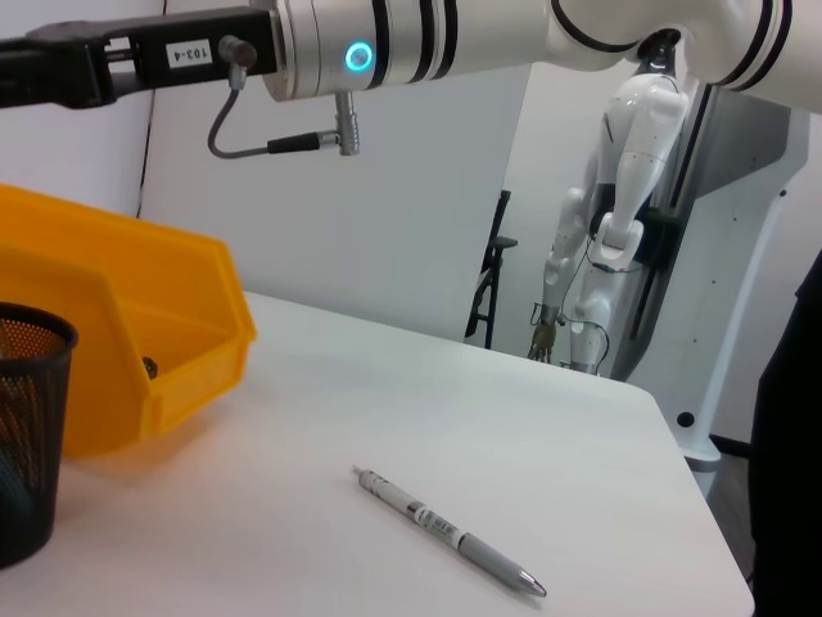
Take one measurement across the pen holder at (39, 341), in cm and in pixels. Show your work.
Real size ≈ 11.6 cm
Edge pixels: (38, 310), (38, 549)
Apparent size = 549 − 310 = 239 px
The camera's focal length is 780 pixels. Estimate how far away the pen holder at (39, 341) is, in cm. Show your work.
Depth = focal length × real size ÷ apparent size = 780 × 11.6 ÷ 239 = 37.9 cm
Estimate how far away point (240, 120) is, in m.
0.89
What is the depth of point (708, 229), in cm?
197.7
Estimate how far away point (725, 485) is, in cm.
263.8
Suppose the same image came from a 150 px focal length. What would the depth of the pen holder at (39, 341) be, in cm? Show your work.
Depth = focal length × real size ÷ apparent size = 150 × 11.6 ÷ 239 = 7.3 cm
